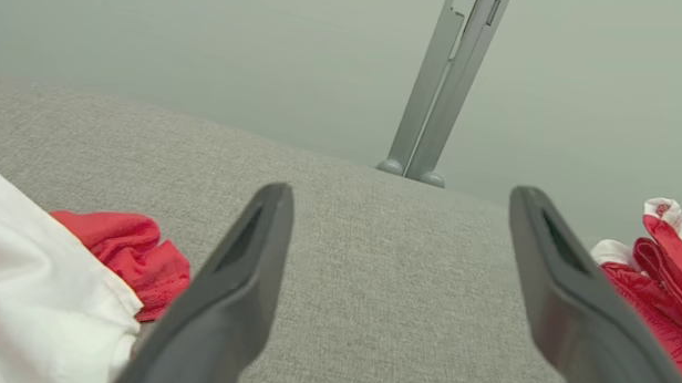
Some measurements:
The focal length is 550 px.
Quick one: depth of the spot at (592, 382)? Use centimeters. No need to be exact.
around 7 centimeters

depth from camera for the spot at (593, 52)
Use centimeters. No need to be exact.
around 69 centimeters

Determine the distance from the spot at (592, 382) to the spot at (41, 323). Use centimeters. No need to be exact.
around 15 centimeters

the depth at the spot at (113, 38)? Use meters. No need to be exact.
around 0.73 meters

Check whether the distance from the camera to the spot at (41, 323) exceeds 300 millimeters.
no

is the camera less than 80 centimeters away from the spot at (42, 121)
yes

